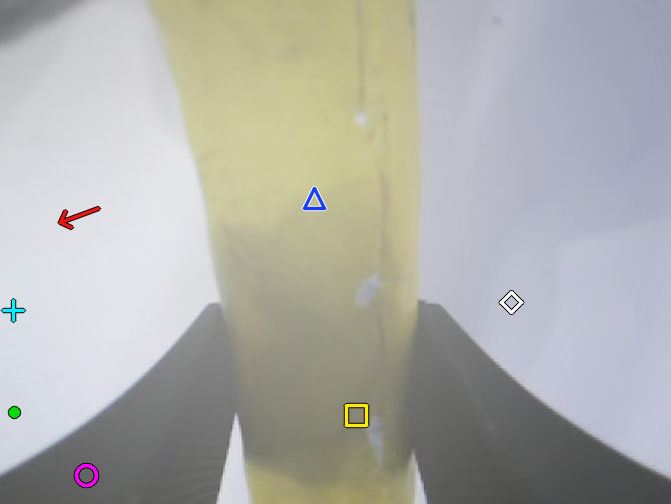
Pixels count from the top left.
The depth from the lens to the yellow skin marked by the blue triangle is 8.5 cm.
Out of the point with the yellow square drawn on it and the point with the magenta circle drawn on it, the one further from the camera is the point with the yellow square drawn on it.
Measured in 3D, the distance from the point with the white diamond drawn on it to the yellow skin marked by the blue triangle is 9.9 cm.
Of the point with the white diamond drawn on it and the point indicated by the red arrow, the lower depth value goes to the point indicated by the red arrow.
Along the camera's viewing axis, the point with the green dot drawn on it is 15.2 cm out.
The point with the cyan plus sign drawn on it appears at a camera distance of 14.1 cm.
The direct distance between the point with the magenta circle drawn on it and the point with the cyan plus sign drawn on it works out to 9.2 cm.
